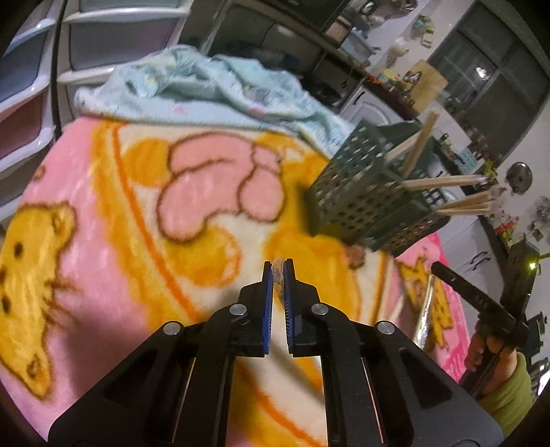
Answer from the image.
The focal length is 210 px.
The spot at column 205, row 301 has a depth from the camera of 13.7 centimeters.
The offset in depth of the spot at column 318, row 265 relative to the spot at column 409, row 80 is -85.7 centimeters.
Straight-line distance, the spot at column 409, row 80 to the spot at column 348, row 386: 175.4 centimeters.
